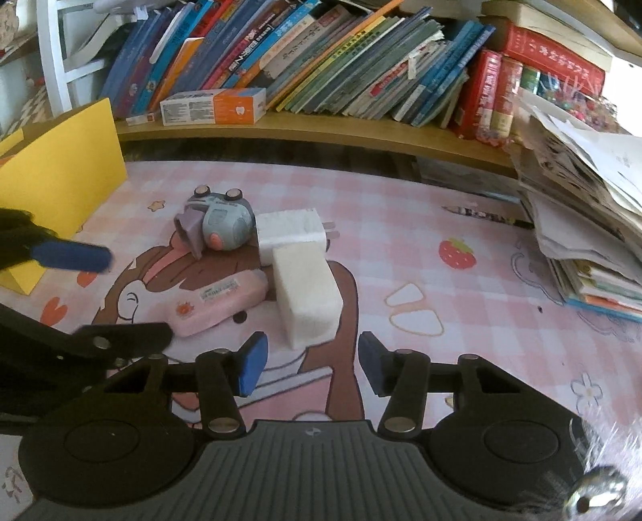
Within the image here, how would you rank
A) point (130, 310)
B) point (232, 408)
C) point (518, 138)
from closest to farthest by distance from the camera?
point (232, 408), point (130, 310), point (518, 138)

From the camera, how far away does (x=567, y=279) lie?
21.0 centimetres

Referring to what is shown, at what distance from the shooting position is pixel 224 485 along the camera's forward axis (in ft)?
0.125

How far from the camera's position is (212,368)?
0.081 meters

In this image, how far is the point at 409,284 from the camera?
22.3cm

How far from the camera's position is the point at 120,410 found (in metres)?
0.052

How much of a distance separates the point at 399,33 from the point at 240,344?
1.303 feet

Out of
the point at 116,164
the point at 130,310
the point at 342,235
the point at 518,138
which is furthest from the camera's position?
the point at 518,138

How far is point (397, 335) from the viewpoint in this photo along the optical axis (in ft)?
0.627

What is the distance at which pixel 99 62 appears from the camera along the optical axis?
1.113 ft

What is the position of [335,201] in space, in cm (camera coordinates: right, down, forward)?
(2.5, -6.6, 29.9)

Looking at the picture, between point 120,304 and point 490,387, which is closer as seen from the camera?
point 490,387

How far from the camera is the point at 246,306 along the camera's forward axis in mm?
196

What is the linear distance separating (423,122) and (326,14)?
0.678 ft

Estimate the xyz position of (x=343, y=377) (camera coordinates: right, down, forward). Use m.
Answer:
(0.019, 0.066, 0.170)

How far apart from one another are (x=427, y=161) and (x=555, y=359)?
43.8 cm

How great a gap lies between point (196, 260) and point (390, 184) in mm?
228

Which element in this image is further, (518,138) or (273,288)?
(518,138)

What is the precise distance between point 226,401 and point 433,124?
1.494 ft

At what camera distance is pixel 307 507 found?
0.035 m

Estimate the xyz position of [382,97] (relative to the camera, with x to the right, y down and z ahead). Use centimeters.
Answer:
(9.7, -23.3, 35.6)

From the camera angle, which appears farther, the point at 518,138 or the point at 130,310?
the point at 518,138

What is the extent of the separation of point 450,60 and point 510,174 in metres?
0.174
